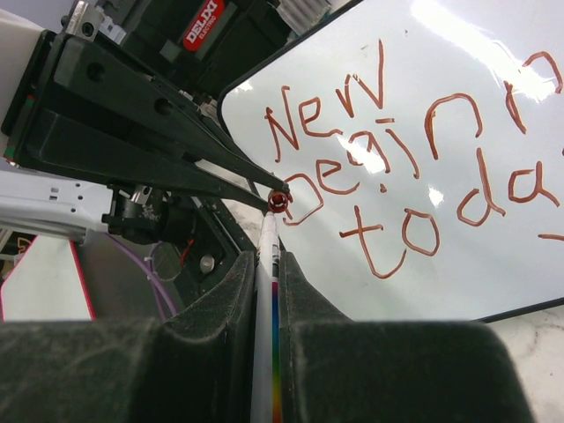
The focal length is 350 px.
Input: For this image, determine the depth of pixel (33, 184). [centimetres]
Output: About 42.3 cm from the camera.
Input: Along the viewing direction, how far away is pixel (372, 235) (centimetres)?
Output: 31.9 cm or so.
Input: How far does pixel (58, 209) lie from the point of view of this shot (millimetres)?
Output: Around 427 mm.
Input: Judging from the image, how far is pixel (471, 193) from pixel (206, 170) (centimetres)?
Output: That's roughly 21.6 cm.
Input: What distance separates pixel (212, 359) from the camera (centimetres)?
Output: It's 5.3 cm away.
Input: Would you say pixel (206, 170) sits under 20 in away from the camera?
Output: Yes
